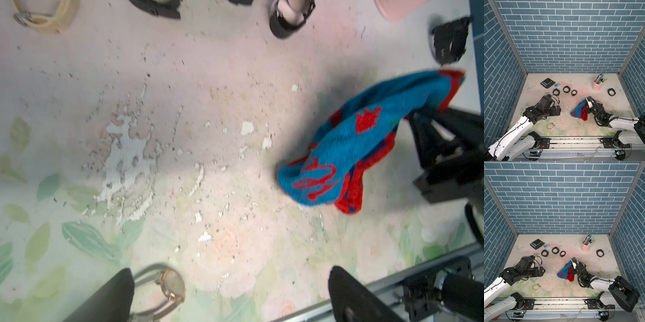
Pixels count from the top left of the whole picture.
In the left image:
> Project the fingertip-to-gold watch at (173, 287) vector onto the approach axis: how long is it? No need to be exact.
Counting only the direction the gripper points, the gold watch at (173, 287) is ahead of the jaw tips by 8 centimeters.
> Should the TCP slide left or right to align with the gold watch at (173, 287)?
To line up with the gold watch at (173, 287), the gripper must shift left.
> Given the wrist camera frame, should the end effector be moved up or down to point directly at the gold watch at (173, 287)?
In the gripper's camera frame, the direction toward the gold watch at (173, 287) is down.
